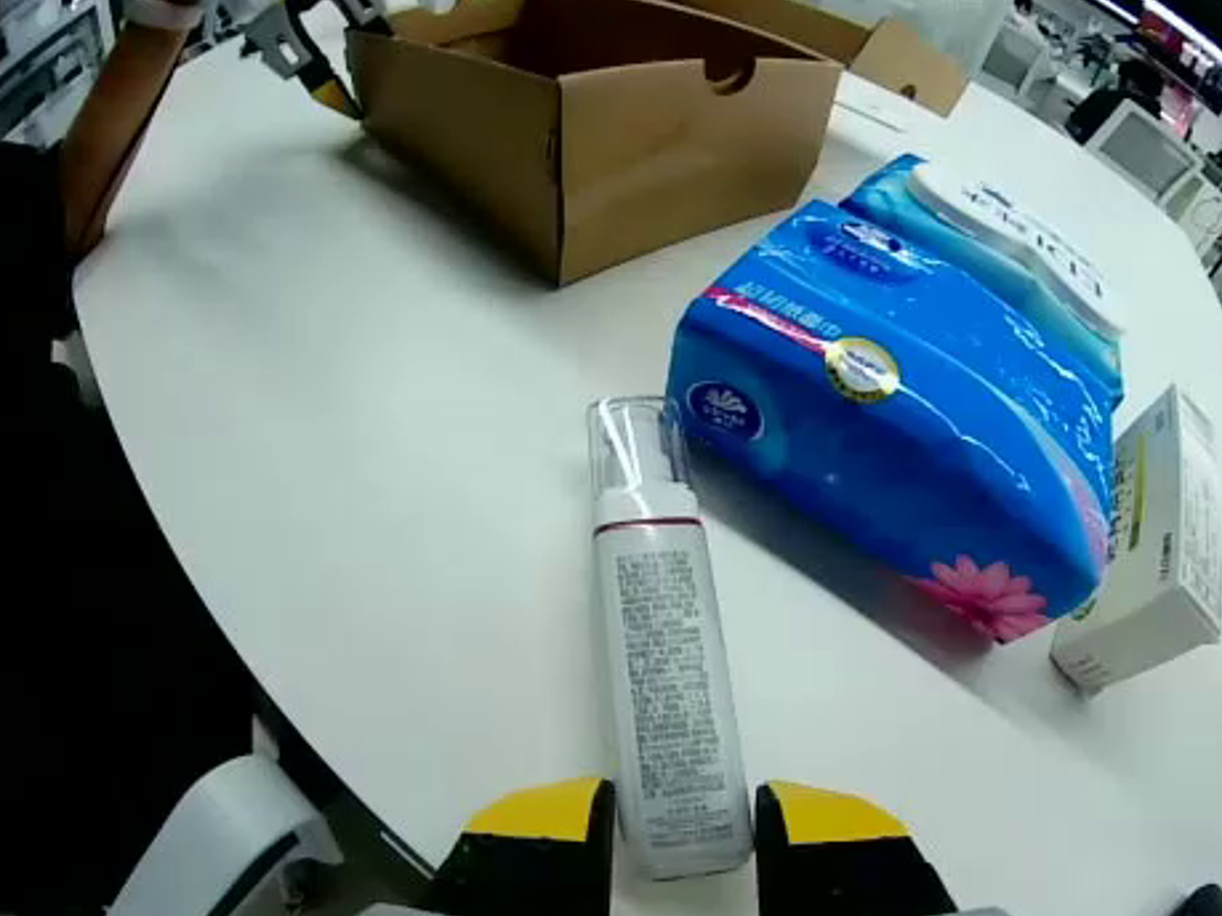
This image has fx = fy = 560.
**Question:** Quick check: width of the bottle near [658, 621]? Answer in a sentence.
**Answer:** My estimate is 2.8 centimetres.

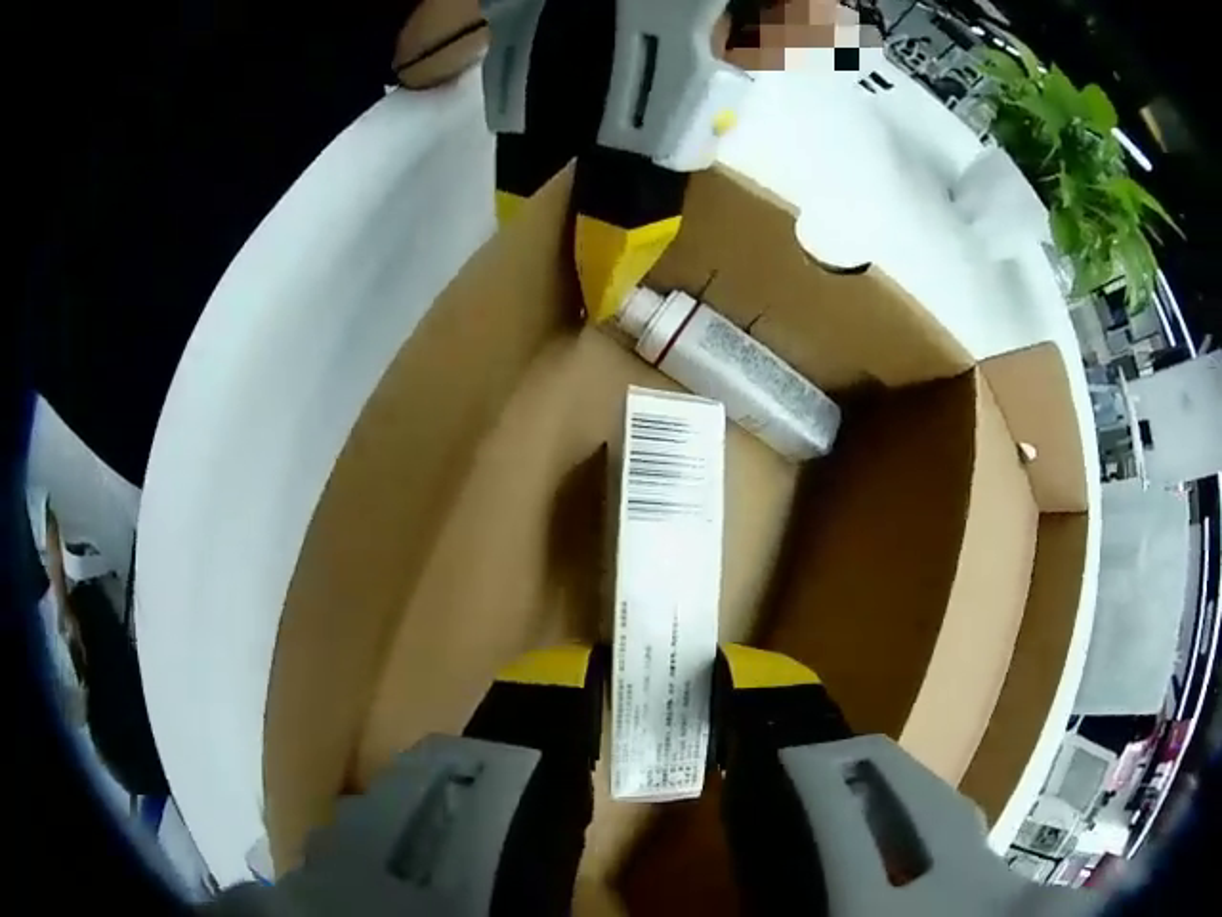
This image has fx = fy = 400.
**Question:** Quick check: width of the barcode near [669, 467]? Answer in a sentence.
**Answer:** My estimate is 2.1 centimetres.

